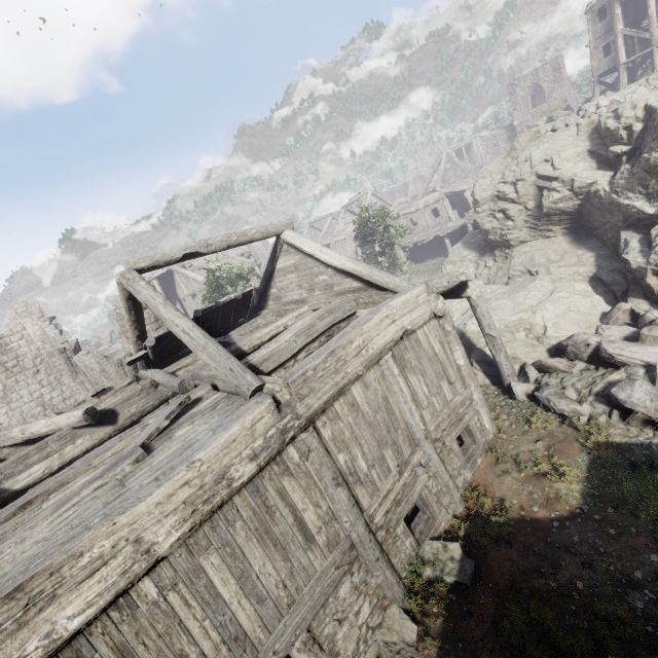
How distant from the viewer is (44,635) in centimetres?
324

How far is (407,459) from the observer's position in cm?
701

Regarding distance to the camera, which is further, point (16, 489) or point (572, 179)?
point (572, 179)

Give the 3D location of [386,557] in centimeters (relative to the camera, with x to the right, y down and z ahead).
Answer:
(107, 427, 614)

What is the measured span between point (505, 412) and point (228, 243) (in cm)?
958

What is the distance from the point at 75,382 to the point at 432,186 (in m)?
37.9

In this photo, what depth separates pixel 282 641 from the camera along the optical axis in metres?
4.80

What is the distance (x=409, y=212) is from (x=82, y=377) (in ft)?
99.1

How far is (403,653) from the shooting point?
225 inches

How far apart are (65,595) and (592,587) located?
25.0ft

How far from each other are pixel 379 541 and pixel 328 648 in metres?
1.75

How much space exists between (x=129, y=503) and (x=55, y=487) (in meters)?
2.52

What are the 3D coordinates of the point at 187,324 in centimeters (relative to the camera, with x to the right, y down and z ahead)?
(-283, -9, 659)

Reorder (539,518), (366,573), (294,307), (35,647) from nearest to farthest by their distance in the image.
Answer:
(35,647), (366,573), (539,518), (294,307)

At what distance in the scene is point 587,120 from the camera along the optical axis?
12.6 meters

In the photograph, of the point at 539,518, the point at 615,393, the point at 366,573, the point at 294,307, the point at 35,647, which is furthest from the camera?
the point at 294,307

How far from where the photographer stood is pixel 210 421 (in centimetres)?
546

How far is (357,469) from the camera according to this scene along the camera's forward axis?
19.8 ft

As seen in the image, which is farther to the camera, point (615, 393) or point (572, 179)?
point (572, 179)

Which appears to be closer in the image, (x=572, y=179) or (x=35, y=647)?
(x=35, y=647)

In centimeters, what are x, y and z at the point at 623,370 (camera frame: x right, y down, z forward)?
(732, 103, 817)

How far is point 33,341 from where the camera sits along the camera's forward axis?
2170 cm

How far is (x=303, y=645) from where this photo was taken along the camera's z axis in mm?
4977
